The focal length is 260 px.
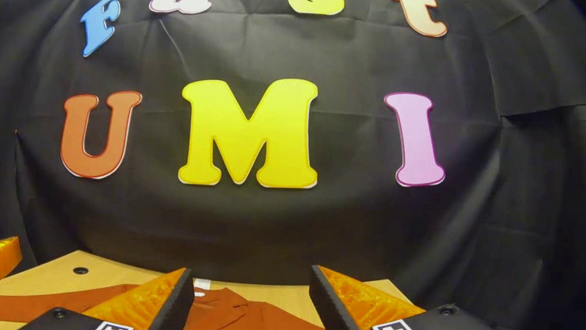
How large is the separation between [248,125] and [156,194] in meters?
0.321

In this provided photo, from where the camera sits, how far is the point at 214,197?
1.956 ft

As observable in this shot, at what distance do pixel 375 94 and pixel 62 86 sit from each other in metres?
1.052

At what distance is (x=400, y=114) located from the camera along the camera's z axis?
64.5 cm

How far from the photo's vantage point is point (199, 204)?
0.592 meters

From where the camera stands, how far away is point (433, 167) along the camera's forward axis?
639 mm

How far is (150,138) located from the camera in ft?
1.948

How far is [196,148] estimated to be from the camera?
1.958ft

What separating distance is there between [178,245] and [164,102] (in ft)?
1.513

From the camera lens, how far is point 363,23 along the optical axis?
2.270ft

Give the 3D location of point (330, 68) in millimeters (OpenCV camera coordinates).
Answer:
(115, -305, 655)

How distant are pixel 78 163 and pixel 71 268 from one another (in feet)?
1.311

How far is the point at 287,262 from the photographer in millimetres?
647

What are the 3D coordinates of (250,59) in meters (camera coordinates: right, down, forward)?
(-0.110, -0.337, 0.637)

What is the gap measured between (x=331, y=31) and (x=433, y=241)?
31.69 inches

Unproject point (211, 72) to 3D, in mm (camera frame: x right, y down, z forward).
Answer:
(-218, -292, 621)

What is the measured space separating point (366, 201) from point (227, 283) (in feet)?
1.581

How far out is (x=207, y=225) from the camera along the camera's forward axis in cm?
59.9
